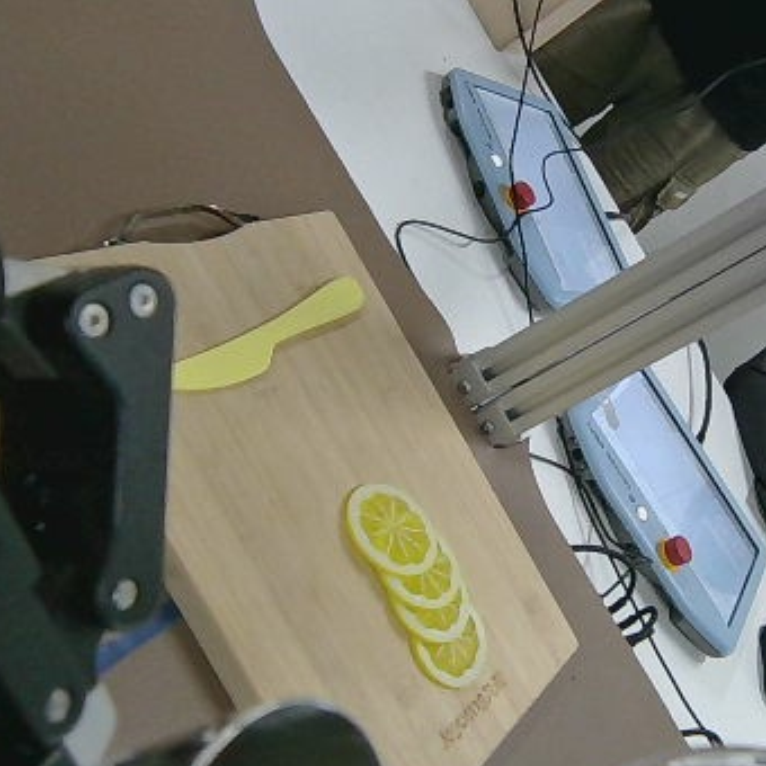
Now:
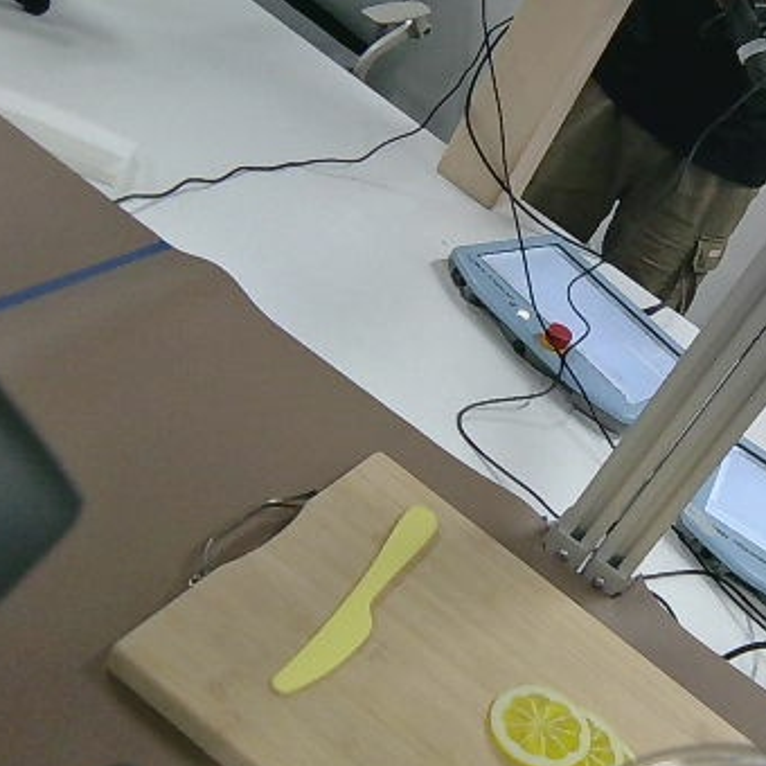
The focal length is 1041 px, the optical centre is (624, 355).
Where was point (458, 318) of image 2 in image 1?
[432, 135]
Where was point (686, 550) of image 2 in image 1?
[559, 444]
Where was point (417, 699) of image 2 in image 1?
[287, 453]
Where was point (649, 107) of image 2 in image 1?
[684, 28]
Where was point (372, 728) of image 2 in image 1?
[236, 460]
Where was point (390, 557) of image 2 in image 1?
[309, 312]
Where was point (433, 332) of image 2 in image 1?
[405, 136]
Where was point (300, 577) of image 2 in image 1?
[216, 289]
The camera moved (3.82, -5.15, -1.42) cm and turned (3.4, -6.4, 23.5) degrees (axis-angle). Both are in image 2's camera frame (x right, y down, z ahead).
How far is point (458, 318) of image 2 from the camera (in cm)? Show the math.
In image 1: (432, 135)
Lens distortion: small
Without the rotation = (432, 135) rotated by (-3.4, 6.4, -23.5) degrees = (491, 269)
Shift in y = 269 - 318 = -49 px
Pixels from centre = 269 - 355 = -86 px
Depth = (focal length × move down - pixels from centre × move ahead) / shift = (1041 × (-5.15) - (-86) × (-1.42)) / (-49) = (-5361.15 - 122.12) / (-49) = -5483.27 / (-49) = 111.9 cm
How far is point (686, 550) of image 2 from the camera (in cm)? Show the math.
In image 1: (559, 444)
Lens distortion: small
Without the rotation = (559, 444) rotated by (-3.4, 6.4, -23.5) degrees = (726, 500)
Shift in y = 500 - 550 = -50 px
Pixels from centre = 500 - 355 = 145 px
Depth = (focal length × move down - pixels from centre × move ahead) / shift = (1041 × (-5.15) - 145 × (-1.42)) / (-50) = (-5361.15 - (-205.9)) / (-50) = -5155.25 / (-50) = 103.1 cm
